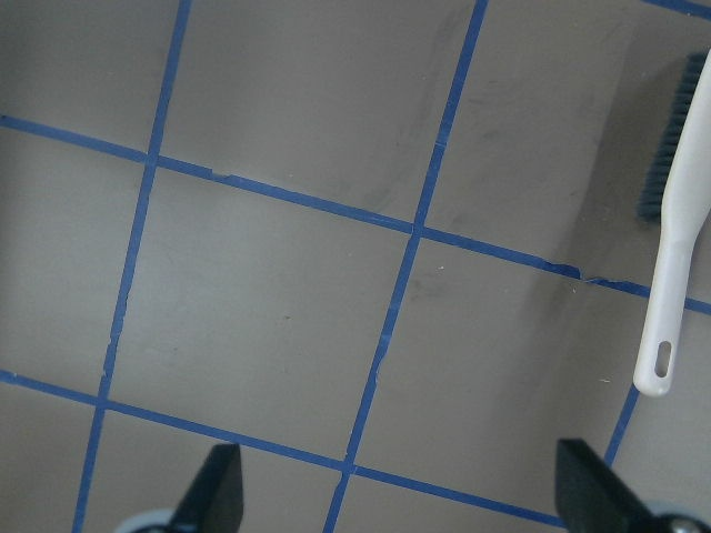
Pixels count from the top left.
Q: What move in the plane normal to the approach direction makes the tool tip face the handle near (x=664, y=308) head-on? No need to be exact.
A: 0.22 metres right, then 0.00 metres up
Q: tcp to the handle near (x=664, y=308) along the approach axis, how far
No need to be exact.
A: ~0.23 metres
